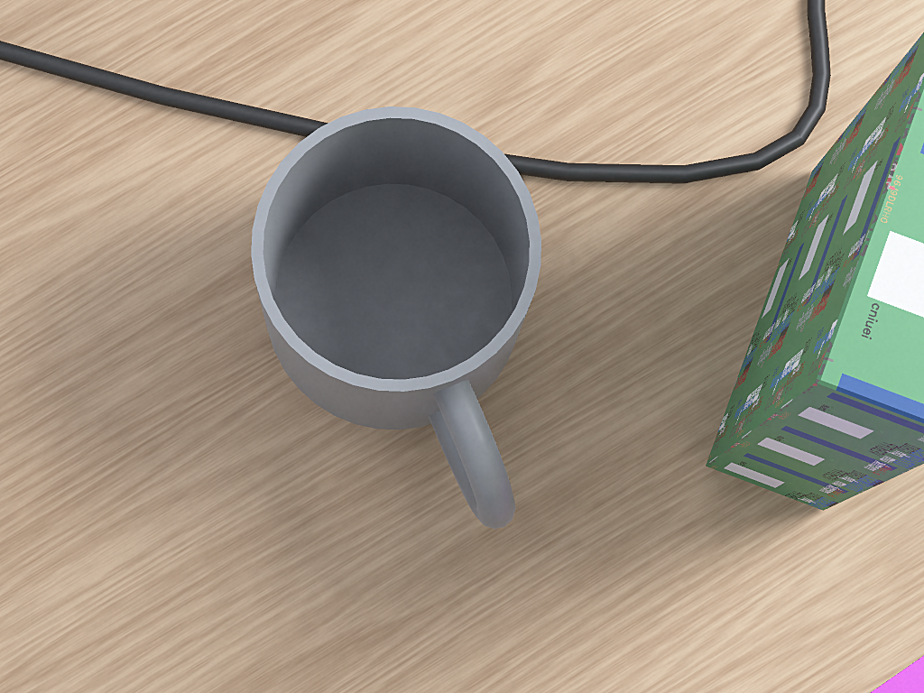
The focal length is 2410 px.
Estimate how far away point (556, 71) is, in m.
0.697
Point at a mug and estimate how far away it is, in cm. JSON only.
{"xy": [401, 280], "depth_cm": 68.2}
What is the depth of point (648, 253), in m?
0.690
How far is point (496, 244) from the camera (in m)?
0.684
